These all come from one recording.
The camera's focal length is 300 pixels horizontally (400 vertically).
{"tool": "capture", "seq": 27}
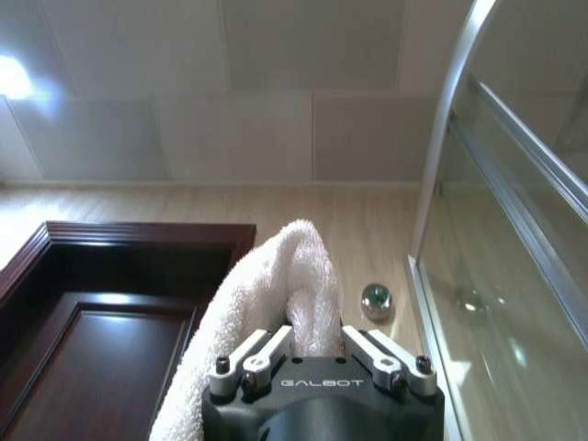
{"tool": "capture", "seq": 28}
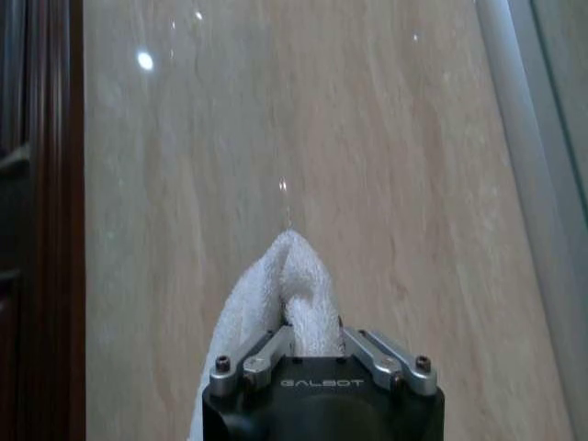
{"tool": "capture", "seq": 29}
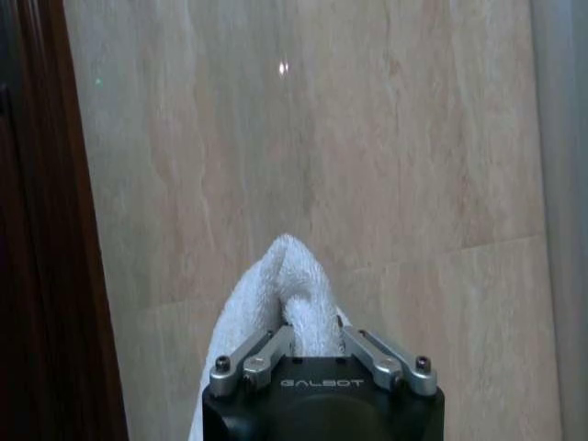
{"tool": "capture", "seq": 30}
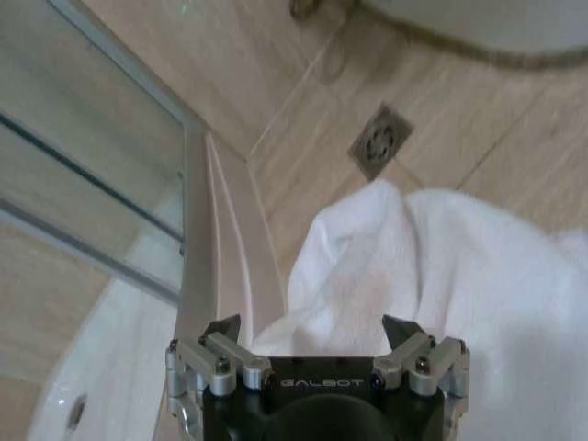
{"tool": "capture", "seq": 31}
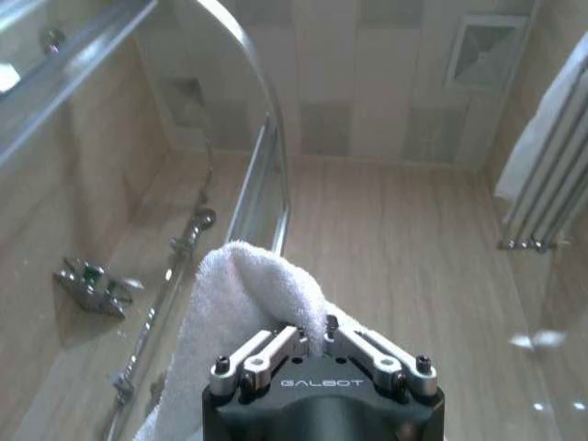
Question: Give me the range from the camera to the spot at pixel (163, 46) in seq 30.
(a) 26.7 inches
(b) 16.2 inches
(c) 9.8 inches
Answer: (a) 26.7 inches

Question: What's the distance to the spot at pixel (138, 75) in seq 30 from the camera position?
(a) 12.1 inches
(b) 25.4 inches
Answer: (b) 25.4 inches

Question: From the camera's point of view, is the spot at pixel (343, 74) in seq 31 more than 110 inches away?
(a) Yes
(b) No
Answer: (b) No

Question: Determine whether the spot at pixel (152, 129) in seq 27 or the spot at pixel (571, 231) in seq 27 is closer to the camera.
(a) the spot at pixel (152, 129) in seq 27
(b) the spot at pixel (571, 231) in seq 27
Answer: (b) the spot at pixel (571, 231) in seq 27

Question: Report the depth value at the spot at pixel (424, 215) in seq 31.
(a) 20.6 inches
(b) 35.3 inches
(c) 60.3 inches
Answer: (c) 60.3 inches

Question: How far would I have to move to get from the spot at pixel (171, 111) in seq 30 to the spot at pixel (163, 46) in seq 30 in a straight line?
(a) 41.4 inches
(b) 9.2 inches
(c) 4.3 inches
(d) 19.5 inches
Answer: (c) 4.3 inches

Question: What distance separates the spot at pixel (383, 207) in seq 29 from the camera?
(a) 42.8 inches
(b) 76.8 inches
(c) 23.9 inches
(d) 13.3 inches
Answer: (d) 13.3 inches

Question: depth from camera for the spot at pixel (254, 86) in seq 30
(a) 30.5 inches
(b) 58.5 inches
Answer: (a) 30.5 inches

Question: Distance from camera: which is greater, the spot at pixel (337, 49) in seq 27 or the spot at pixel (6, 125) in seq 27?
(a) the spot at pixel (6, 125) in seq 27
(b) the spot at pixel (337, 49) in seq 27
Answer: (a) the spot at pixel (6, 125) in seq 27

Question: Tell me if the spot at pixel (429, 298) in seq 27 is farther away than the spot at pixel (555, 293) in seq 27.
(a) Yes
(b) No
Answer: (a) Yes

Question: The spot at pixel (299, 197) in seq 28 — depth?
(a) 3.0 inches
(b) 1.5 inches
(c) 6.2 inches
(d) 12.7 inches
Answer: (d) 12.7 inches

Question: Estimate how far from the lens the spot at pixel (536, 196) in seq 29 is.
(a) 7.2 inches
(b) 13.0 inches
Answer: (b) 13.0 inches

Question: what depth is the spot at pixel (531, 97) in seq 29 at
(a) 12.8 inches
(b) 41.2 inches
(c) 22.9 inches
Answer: (a) 12.8 inches

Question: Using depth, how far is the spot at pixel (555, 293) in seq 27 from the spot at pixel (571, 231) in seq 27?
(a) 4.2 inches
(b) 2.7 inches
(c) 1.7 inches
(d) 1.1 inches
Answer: (b) 2.7 inches

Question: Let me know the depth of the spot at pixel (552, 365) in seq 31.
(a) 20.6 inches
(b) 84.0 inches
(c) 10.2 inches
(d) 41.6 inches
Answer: (d) 41.6 inches

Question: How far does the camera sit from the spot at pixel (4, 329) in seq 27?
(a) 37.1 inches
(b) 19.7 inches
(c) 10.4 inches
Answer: (a) 37.1 inches

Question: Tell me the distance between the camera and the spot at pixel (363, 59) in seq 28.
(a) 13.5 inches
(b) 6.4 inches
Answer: (a) 13.5 inches

